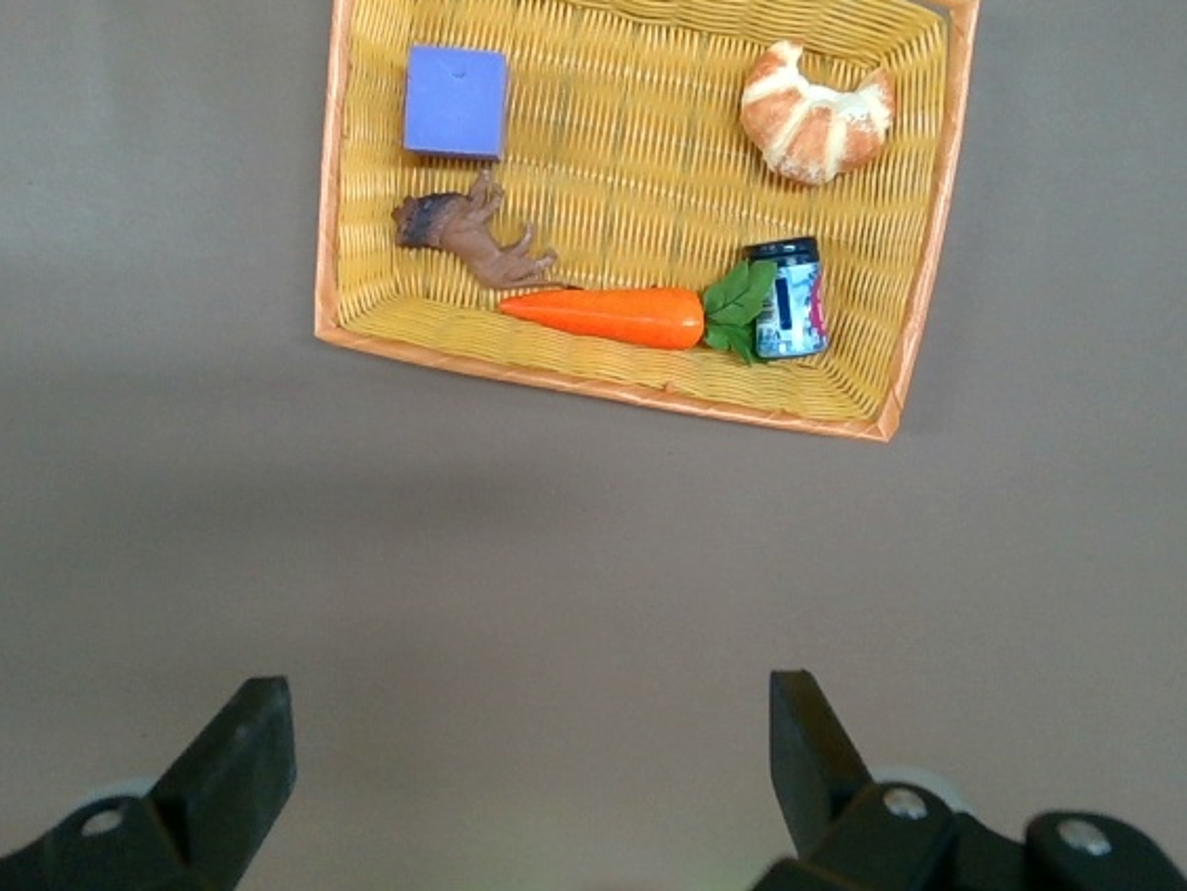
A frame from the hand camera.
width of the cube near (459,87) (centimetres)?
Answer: My estimate is 6.1 centimetres.
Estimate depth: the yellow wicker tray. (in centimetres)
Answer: About 55.1 centimetres from the camera.
